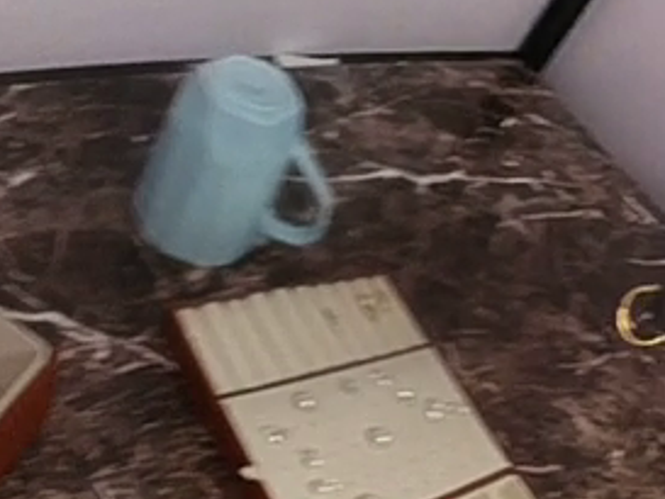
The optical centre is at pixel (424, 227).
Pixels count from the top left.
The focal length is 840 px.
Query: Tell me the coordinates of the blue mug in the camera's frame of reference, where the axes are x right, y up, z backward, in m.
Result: (-0.103, 0.047, -0.438)
